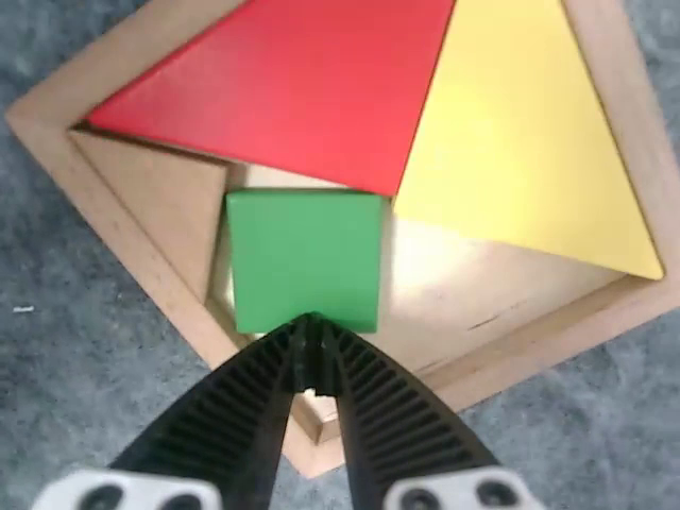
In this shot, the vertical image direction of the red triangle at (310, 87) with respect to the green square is up.
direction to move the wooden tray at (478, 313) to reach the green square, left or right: left
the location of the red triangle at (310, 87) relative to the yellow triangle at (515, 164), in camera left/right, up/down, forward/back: 0.045 m to the left, 0.015 m up and 0.007 m back
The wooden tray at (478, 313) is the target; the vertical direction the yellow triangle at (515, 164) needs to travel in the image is down.
